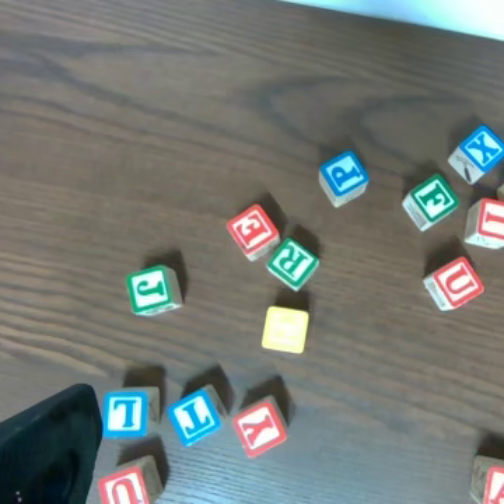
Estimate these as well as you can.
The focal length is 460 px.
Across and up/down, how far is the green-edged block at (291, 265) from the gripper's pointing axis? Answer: In gripper coordinates, pointing the fingers straight at the green-edged block at (291, 265) calls for a shift of 0.8 inches to the left and 3.4 inches down.
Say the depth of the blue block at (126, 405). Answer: Roughly 12.6 inches from the viewpoint.
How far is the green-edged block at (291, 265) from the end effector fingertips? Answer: About 9.7 inches.
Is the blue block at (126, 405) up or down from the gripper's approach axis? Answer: In the tool frame, pointing straight at the blue block at (126, 405) requires the gripper to move down.
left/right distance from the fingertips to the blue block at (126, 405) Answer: For the blue block at (126, 405): 5.3 inches to the left.
